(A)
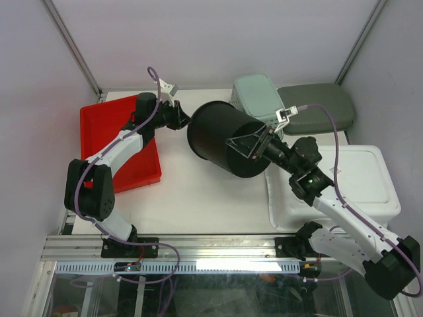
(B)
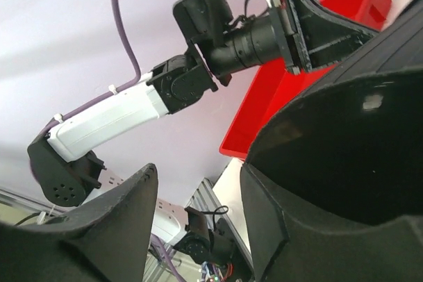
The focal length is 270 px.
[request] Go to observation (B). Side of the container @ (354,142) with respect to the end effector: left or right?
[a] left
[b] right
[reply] b
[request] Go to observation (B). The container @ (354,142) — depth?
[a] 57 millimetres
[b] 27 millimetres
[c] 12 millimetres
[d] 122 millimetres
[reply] d
